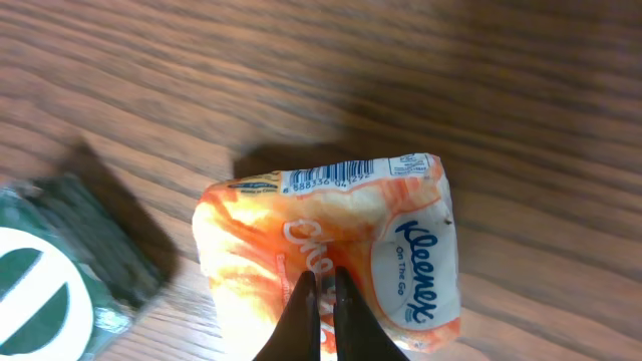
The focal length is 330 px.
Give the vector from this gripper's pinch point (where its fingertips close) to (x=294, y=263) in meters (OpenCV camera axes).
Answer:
(-0.007, -0.010, 0.000)

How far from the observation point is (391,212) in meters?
0.089

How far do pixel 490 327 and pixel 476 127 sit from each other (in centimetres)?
7.0

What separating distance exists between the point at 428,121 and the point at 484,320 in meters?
0.072

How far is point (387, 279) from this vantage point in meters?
0.090

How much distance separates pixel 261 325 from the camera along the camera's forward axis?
0.099 meters

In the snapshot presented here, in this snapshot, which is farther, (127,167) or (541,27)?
(127,167)

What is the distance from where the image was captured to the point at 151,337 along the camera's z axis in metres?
0.135

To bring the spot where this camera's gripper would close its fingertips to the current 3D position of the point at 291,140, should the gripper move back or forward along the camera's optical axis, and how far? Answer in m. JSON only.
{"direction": "forward", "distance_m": 0.020}

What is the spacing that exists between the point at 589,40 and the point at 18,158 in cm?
21.1

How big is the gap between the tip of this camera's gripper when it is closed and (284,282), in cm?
1.1

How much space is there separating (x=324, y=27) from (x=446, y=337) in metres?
0.103

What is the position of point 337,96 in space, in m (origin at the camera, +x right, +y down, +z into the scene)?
(0.007, -0.028, 0.110)

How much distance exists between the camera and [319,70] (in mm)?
110

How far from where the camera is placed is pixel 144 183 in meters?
0.126

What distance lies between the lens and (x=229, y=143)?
0.118m

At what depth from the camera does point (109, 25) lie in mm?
119

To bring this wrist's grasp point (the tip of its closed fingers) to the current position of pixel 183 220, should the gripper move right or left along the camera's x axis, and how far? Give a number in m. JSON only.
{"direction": "left", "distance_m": 0.052}

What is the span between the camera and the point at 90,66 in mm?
123

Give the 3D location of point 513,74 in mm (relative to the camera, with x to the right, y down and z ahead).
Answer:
(61, -33, 101)

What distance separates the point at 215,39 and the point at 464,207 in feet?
0.340

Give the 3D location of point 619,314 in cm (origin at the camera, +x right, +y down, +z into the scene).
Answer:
(9.9, 4.4, 10.6)

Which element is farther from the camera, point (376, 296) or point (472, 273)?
point (472, 273)

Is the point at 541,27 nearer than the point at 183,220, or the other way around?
the point at 541,27
